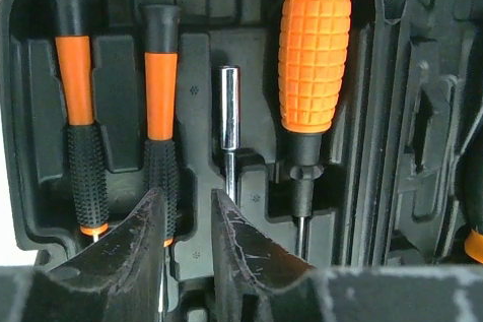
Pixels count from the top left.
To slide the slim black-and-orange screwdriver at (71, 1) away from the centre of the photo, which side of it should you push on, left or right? right
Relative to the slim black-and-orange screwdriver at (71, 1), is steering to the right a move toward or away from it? away from
